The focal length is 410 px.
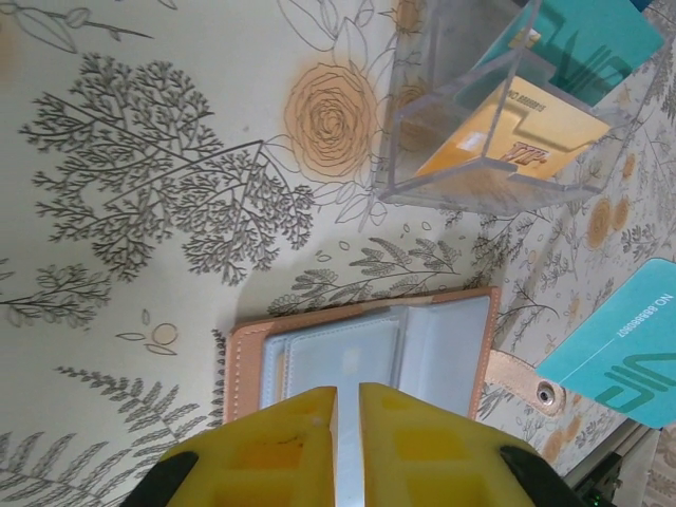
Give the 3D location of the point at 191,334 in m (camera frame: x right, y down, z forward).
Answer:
(-0.048, 0.026, 0.133)

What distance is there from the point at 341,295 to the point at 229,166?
6.9 cm

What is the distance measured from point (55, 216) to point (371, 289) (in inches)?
4.57

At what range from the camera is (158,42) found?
109 millimetres

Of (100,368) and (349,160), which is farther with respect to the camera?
(349,160)

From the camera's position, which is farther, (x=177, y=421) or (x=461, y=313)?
(x=461, y=313)

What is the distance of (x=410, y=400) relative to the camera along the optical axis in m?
0.08

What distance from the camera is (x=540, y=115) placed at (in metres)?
0.15

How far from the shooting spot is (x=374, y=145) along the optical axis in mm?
161

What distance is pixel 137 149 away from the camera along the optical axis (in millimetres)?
111

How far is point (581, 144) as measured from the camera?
0.18 m

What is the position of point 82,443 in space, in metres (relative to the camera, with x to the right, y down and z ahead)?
(-0.076, 0.055, 0.119)

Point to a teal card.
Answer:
[628,349]

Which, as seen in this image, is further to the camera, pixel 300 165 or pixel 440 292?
pixel 440 292

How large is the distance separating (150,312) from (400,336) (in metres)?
0.10

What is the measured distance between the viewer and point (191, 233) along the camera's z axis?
12.5cm

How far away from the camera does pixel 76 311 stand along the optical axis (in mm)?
111

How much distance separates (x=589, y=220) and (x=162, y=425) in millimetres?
305
